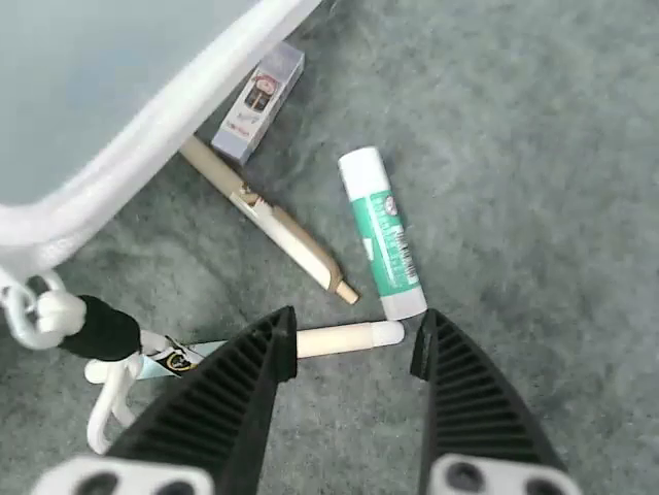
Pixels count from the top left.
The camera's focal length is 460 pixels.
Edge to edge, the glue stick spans 0.02 meters.
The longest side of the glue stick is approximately 0.08 meters.
